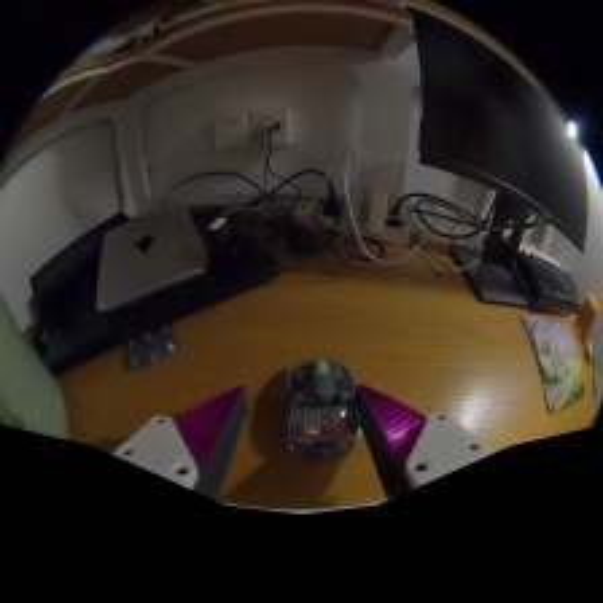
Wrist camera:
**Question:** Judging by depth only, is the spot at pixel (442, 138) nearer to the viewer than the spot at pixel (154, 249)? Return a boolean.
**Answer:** true

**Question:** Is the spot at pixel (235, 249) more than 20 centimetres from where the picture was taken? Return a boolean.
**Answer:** true

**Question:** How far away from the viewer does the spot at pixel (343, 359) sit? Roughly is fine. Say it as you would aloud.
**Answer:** twenty-four centimetres

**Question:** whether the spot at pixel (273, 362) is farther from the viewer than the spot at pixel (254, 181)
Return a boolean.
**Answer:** false

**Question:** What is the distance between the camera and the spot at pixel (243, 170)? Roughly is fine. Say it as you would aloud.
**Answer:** forty-nine centimetres

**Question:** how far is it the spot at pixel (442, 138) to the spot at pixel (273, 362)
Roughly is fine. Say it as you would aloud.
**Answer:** thirty-three centimetres

